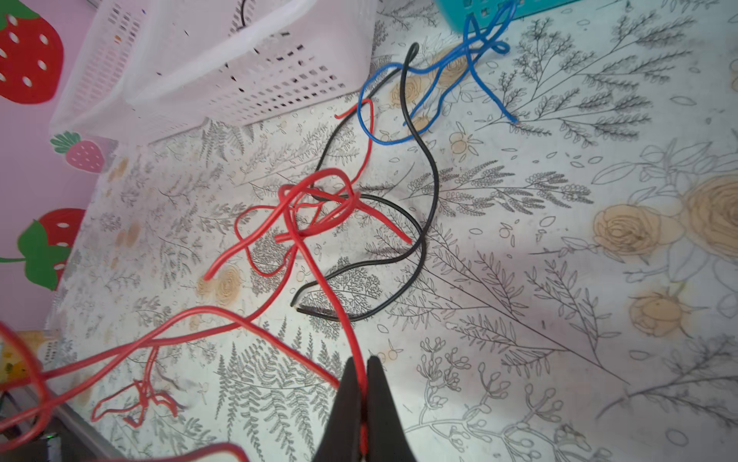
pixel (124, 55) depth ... 46 centimetres.
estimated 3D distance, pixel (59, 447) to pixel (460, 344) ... 50 centimetres.
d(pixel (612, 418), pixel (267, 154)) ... 33 centimetres.
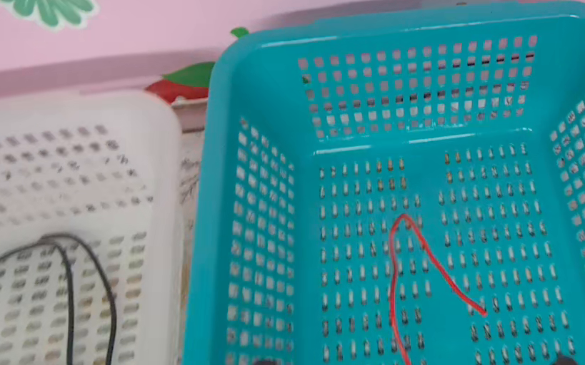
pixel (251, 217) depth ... 31 centimetres.
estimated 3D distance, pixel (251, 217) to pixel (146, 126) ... 8 centimetres.
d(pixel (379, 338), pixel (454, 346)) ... 5 centimetres.
